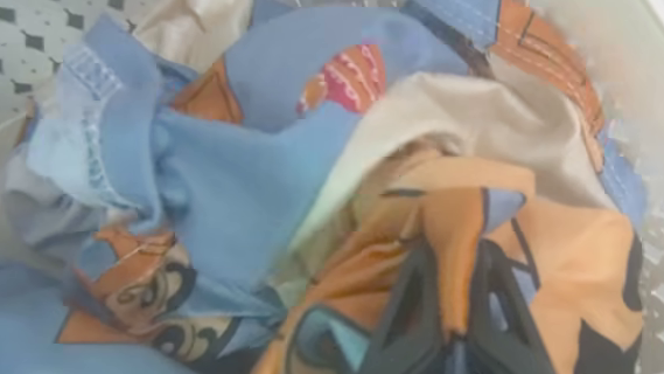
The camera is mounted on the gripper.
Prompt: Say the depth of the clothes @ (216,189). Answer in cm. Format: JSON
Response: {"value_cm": 13.6}

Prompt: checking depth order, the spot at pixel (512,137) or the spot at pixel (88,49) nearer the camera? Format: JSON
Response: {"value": "spot at pixel (512,137)"}

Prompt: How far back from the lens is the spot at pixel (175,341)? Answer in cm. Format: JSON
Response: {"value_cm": 14.3}

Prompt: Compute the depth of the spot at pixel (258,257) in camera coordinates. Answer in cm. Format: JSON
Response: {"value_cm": 13.1}

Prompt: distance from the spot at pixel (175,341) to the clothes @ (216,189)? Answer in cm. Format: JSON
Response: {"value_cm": 3.7}

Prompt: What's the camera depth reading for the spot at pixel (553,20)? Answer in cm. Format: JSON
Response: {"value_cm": 12.6}

